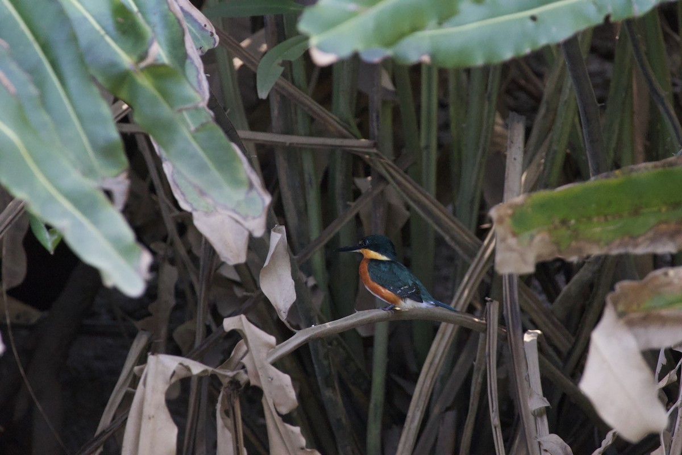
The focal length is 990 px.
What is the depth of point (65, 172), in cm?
69.5
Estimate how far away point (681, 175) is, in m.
0.788
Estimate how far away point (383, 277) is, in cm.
136.3
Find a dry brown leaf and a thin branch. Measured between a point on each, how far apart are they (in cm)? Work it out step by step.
Dry brown leaf: at (621, 380), depth: about 70.5 cm
Thin branch: at (369, 320), depth: about 92.6 cm
Gap across the image: about 17.4 cm
Depth gap = 92.6 - 70.5 = 22.1 cm
Distance = sqrt(gap across the image^2 + depth gap^2) = sqrt(17.4^2 + 22.1^2) = 28.1 cm
